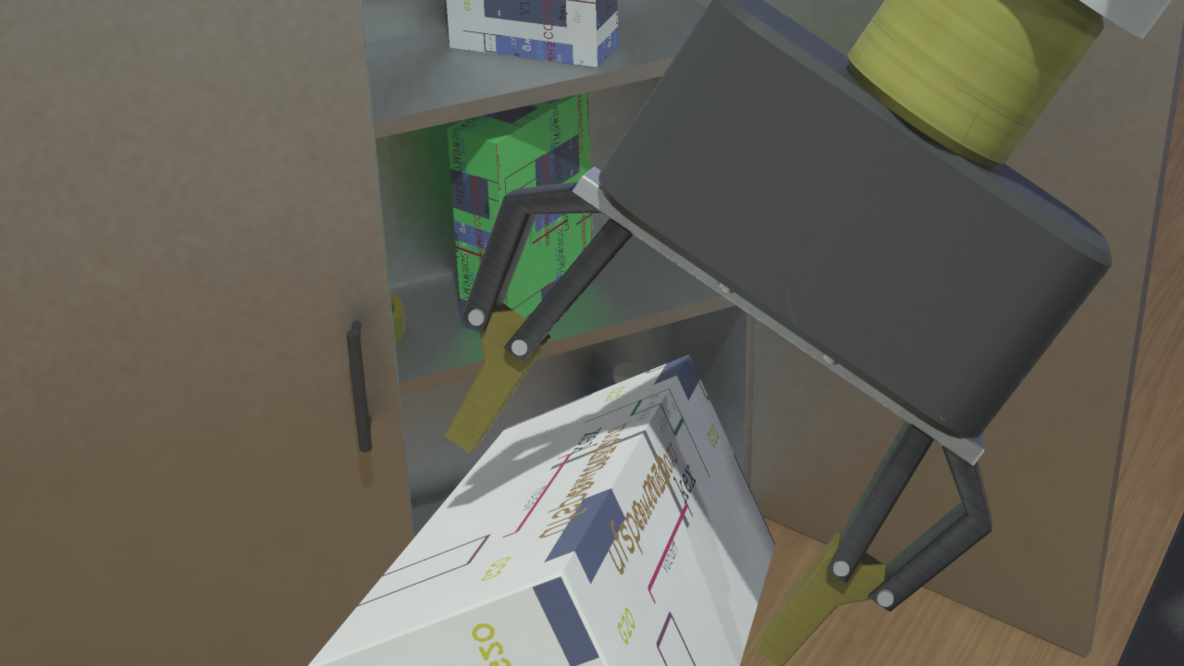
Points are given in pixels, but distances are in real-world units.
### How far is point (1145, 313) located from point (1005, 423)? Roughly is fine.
~0.7 m

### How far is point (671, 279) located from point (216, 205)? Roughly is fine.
~0.6 m

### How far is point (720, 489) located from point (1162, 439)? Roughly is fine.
~1.7 m

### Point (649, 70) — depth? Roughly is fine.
~1.7 m

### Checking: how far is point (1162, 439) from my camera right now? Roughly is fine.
~2.1 m

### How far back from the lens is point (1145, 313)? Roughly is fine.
~2.4 m

